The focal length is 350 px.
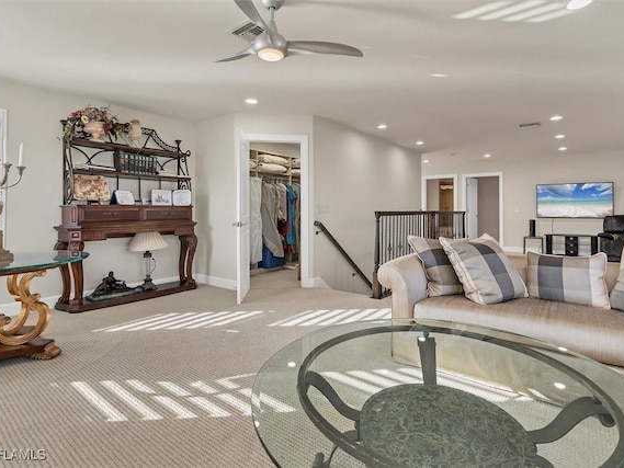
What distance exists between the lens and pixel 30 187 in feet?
12.3

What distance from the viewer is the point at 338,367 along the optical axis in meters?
1.47

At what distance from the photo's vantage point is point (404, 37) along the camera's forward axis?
2.62 m

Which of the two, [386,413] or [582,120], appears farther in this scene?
[582,120]

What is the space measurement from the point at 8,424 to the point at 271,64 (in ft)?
9.96

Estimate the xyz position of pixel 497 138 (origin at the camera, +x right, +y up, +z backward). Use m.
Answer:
(3.30, 1.69, -6.05)

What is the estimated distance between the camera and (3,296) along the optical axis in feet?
11.9

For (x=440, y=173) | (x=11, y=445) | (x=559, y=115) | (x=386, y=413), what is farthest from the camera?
(x=440, y=173)

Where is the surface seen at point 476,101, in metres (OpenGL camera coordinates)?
(1.97, 1.59, -4.09)

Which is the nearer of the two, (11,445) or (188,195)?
(11,445)

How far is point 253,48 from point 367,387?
207cm

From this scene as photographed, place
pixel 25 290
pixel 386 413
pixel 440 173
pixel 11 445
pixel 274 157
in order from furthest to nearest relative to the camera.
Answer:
pixel 440 173 → pixel 274 157 → pixel 25 290 → pixel 11 445 → pixel 386 413

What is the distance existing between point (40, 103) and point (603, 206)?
32.8 ft

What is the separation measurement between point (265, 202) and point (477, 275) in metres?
4.39

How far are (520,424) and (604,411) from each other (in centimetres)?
26

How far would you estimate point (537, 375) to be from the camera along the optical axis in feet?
4.46

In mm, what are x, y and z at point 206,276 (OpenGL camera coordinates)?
(-1540, -628, -5127)

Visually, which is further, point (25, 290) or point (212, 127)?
point (212, 127)

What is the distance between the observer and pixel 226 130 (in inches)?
190

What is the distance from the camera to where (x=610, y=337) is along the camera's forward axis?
1.60 m

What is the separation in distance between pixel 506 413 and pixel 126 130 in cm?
466

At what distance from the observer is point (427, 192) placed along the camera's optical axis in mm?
10228

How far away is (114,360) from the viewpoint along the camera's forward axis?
2468mm
